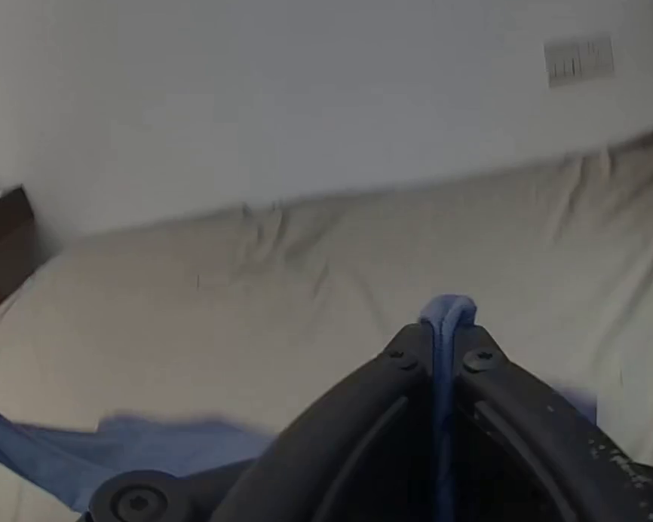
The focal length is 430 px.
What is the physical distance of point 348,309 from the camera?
72.2 centimetres

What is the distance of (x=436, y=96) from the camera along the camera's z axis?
3.105 feet

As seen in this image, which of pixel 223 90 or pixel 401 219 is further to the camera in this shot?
pixel 223 90

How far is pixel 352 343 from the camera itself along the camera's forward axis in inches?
25.58

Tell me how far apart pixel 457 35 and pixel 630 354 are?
2.568 ft

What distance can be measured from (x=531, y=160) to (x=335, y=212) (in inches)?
20.30

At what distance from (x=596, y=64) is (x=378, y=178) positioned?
63.6 cm

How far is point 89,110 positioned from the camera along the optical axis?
126.3 centimetres

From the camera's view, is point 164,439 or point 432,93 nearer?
point 164,439

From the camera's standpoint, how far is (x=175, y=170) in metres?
1.276

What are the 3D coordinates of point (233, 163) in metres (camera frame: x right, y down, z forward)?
(-0.272, -0.263, 1.202)

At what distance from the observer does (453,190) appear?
969mm

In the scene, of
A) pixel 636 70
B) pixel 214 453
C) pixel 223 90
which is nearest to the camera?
pixel 214 453

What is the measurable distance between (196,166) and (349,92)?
52.7cm

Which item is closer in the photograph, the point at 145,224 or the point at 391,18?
the point at 391,18

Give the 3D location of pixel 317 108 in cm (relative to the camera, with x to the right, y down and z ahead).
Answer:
(-3.4, -38.1, 104.6)

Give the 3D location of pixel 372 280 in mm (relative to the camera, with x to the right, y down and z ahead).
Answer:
(80, 35, 772)

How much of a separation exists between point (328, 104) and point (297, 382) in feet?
2.299

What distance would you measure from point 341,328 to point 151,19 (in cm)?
98.5

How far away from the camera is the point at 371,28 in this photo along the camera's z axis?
35.47 inches

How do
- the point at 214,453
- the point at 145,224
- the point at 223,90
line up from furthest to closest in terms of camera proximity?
1. the point at 145,224
2. the point at 223,90
3. the point at 214,453

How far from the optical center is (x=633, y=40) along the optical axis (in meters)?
0.726

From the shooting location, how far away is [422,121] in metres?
0.991
